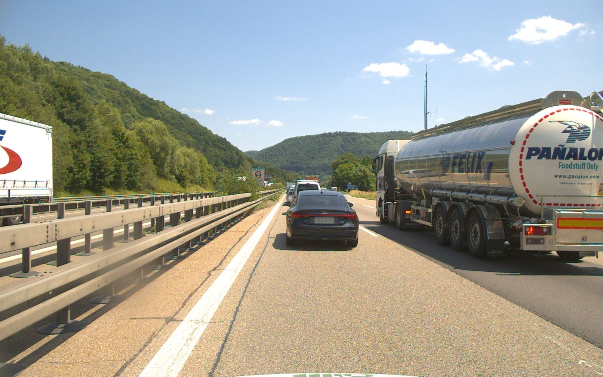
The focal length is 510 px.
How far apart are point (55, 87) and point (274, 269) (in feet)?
185

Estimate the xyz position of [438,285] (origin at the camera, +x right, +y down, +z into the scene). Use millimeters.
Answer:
(2078, 1505, 7987)

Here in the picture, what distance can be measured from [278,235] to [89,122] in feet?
169

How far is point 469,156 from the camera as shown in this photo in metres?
12.4

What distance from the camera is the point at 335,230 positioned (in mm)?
12000

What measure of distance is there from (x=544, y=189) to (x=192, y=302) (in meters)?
6.66

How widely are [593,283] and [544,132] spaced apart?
268cm

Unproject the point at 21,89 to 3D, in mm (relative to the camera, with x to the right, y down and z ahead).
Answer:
(-26014, -8389, 46258)

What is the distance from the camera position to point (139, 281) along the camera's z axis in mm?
7897

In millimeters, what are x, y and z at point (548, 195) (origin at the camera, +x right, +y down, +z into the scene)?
(4482, 183, 9393)

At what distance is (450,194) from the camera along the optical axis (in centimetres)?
1415

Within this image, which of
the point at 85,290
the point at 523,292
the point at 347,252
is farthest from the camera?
the point at 347,252

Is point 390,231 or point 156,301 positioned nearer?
point 156,301

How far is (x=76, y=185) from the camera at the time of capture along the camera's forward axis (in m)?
55.2

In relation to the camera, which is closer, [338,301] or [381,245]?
[338,301]

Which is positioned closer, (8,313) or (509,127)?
(8,313)

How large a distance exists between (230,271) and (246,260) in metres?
1.43

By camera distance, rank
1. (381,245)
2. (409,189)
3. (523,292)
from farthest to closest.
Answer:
(409,189), (381,245), (523,292)

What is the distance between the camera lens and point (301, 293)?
7.26 meters

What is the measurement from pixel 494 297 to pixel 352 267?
10.2ft

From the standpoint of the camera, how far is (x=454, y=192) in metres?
13.6

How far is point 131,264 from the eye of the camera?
6.37 m

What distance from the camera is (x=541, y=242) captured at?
8.61m
